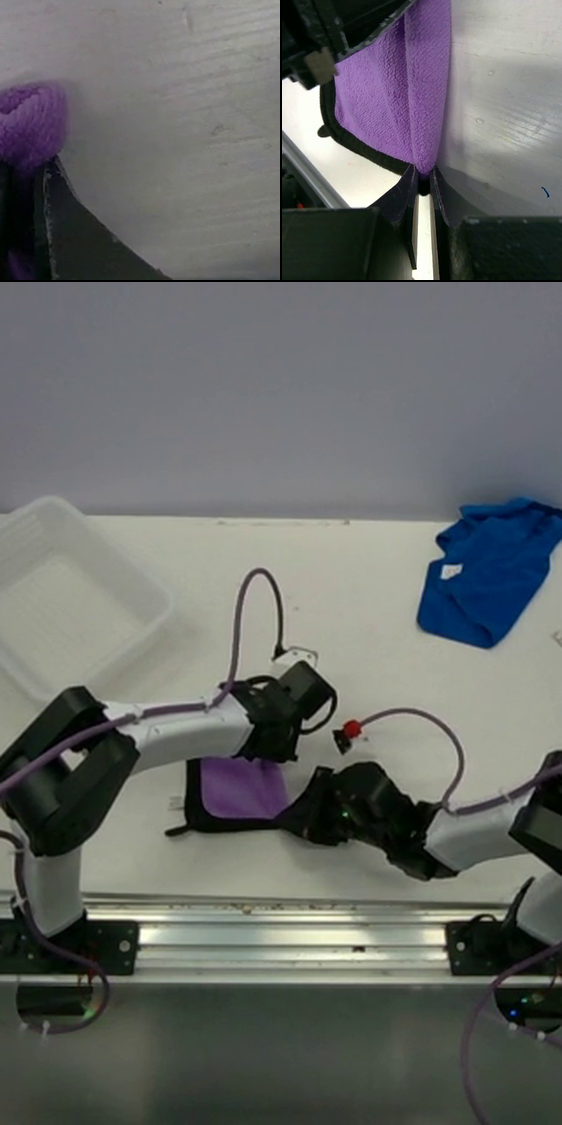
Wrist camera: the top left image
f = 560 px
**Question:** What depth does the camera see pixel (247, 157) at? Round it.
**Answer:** 16 cm

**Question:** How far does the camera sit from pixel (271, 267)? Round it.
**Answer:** 17 cm

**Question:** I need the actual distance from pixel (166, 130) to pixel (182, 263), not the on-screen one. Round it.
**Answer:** 4 cm

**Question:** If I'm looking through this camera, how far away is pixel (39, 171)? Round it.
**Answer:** 13 cm

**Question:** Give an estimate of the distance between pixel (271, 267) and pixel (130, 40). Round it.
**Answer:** 8 cm

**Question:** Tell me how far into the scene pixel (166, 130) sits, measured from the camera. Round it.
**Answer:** 15 cm

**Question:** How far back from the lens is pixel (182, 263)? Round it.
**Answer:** 17 cm

